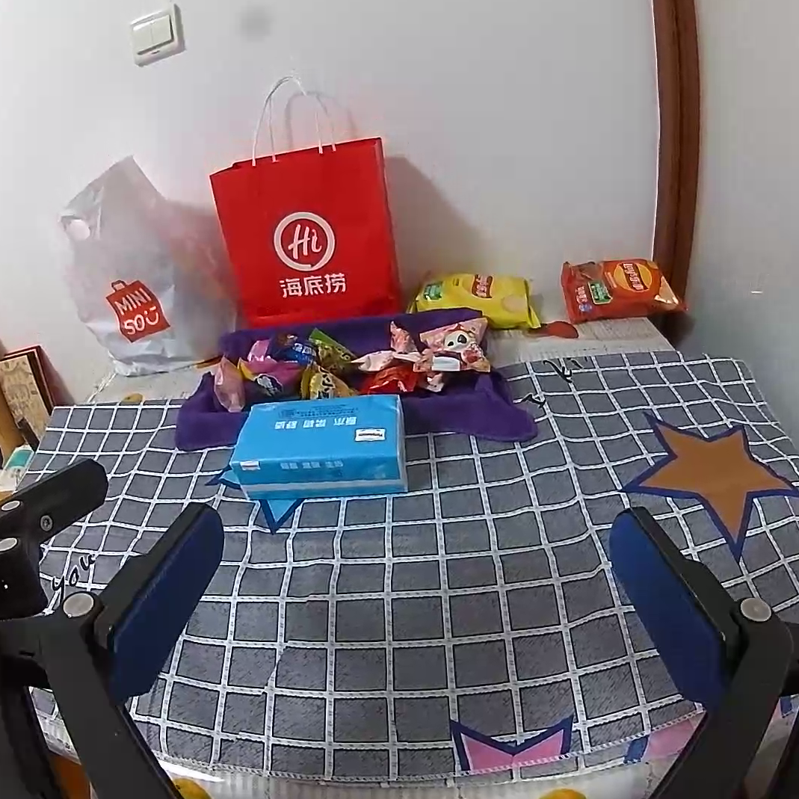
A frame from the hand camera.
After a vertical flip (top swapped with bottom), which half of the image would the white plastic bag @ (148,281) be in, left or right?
Left.
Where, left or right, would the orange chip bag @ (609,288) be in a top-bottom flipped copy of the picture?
Right.
